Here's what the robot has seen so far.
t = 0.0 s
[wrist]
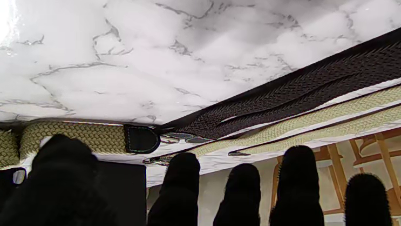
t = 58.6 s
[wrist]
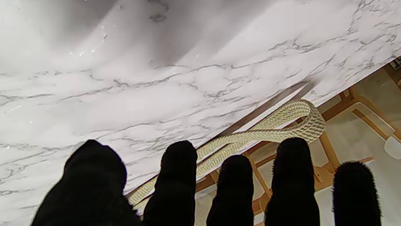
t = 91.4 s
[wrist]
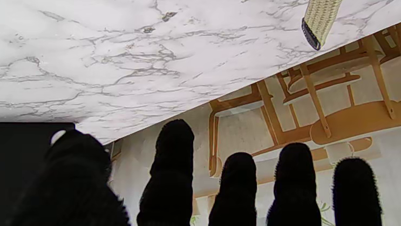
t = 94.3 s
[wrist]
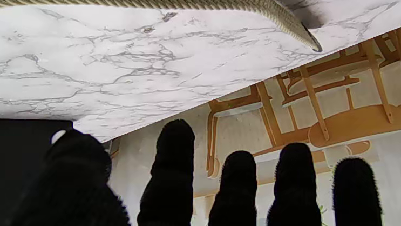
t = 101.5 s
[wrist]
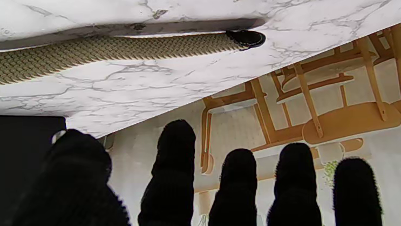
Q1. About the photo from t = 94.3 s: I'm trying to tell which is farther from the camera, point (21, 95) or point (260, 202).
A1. Point (260, 202).

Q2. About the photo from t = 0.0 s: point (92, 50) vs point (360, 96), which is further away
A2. Point (360, 96).

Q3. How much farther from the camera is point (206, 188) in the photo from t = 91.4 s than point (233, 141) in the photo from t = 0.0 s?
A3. 27.8cm.

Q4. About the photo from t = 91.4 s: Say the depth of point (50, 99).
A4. About 36.2cm.

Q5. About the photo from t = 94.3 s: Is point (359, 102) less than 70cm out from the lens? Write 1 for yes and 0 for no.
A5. 1

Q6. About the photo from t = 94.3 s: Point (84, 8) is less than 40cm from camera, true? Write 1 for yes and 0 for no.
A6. 1

